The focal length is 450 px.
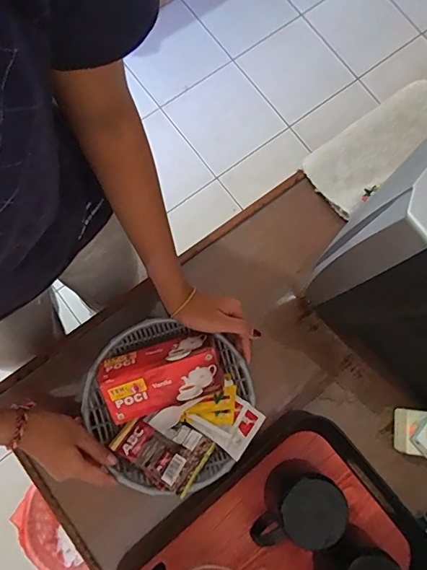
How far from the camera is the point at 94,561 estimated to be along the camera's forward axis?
562 mm

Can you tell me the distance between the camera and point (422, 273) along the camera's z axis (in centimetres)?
33.7

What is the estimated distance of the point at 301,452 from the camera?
1.974 feet

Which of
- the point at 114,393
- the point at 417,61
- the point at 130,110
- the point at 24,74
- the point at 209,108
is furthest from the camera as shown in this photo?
the point at 417,61

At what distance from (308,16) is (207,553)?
1.654 meters

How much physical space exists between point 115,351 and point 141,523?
22.7 centimetres

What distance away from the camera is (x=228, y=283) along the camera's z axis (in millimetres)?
750

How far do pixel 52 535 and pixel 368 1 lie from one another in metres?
1.935

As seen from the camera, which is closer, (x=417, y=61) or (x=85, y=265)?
(x=85, y=265)

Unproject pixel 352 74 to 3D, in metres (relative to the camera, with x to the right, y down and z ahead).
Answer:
(0.467, -0.707, 1.517)

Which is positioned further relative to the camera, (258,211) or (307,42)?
(307,42)

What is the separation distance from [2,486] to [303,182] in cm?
120.0

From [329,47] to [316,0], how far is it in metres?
0.214

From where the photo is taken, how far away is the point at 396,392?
60.9 cm

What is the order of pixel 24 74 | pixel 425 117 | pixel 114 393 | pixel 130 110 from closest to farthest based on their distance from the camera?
pixel 24 74
pixel 130 110
pixel 114 393
pixel 425 117

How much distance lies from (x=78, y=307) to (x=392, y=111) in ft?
3.090

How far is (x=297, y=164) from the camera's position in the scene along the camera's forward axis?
1475 mm

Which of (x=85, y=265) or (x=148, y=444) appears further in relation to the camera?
(x=85, y=265)

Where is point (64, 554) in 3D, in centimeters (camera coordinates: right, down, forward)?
(-33.7, 60.9, 102.0)

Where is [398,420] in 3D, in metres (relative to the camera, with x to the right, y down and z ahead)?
(0.244, 0.178, 0.596)

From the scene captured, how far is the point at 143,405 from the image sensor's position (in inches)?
21.61

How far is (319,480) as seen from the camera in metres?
0.509

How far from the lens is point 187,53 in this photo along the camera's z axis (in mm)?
1515
